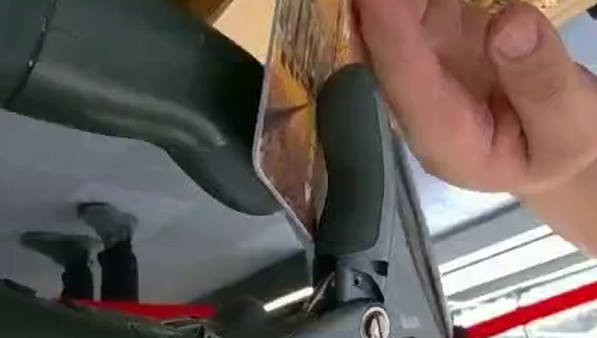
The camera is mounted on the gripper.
Distance of pixel (x=254, y=251) from the lens? 3.23 meters
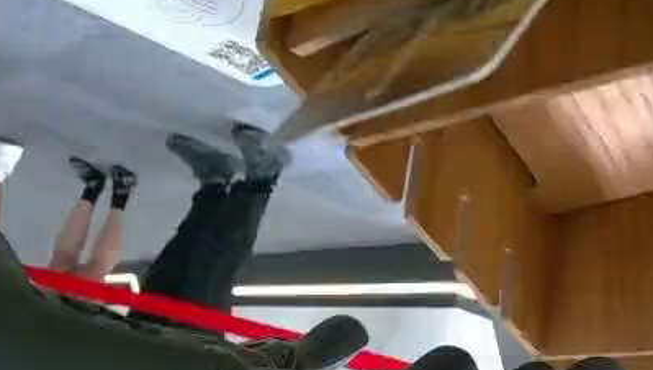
Distance of pixel (x=315, y=269) from the lens? 3.92 meters
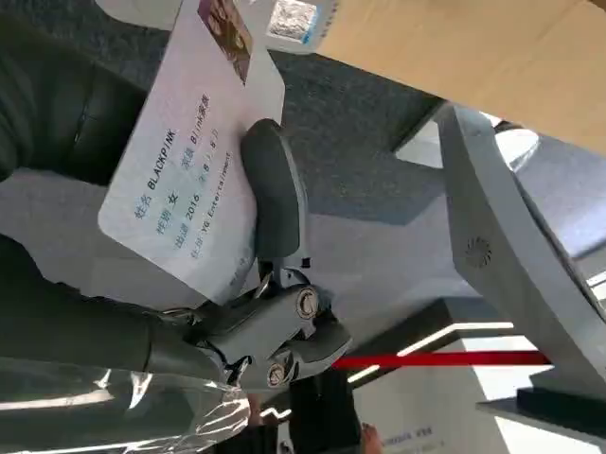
Distance of pixel (x=450, y=113) from the lens? 1.43 meters
